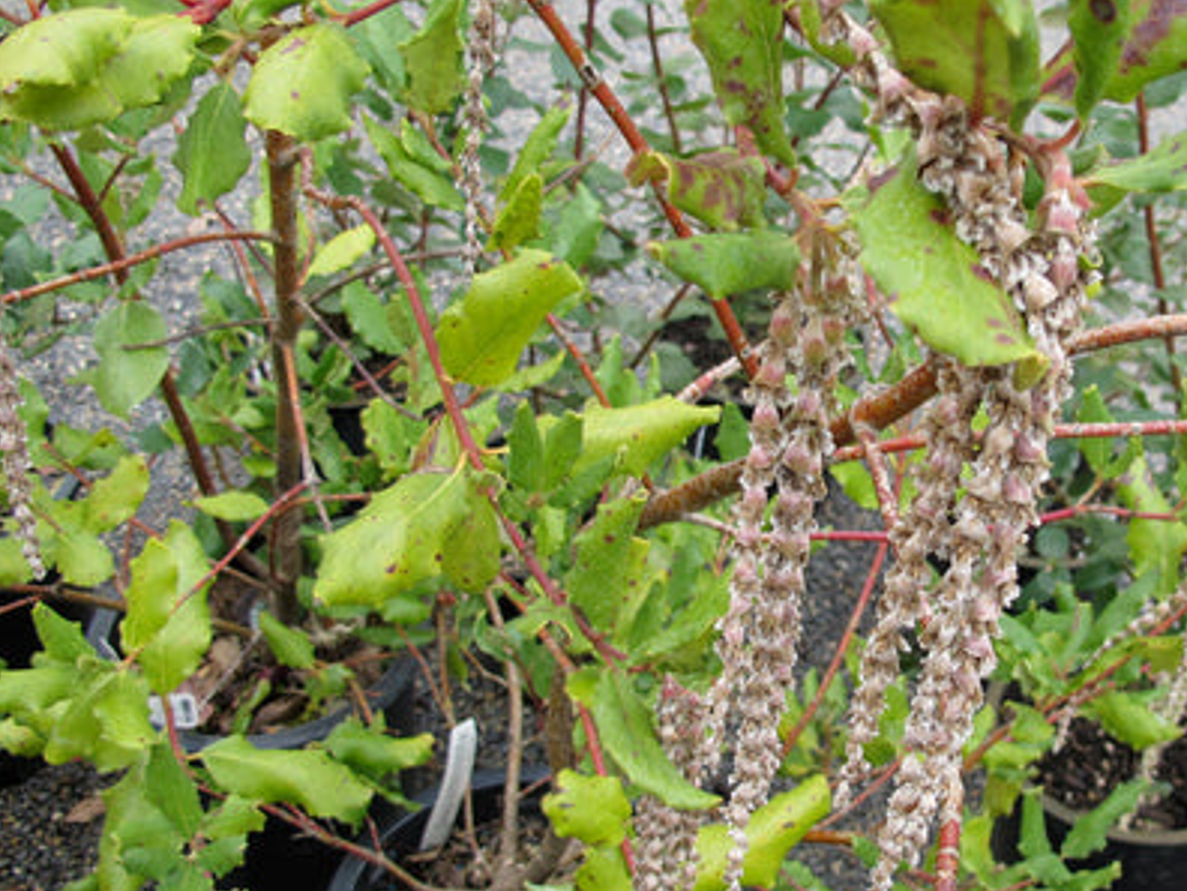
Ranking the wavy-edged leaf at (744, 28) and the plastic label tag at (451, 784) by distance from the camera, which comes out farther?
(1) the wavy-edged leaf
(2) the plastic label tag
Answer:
2
